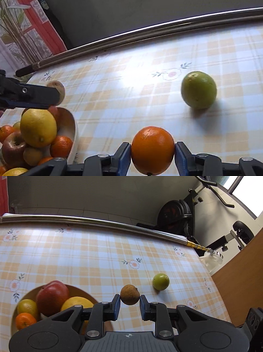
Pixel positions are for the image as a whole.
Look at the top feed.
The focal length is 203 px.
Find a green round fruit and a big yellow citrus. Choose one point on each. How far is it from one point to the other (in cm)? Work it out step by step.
Green round fruit: pixel (199, 89), depth ≈ 23.0 cm
Big yellow citrus: pixel (38, 124), depth ≈ 23.6 cm
Offset in the image plane ≈ 20.9 cm
Depth offset = 23.6 − 23.0 = 0.6 cm
Total distance = √(offset in the image plane² + depth offset²) = √(20.9² + 0.6²) = 20.9 cm
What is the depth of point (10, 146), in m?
0.24
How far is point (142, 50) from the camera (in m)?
0.43
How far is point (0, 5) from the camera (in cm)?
70.2
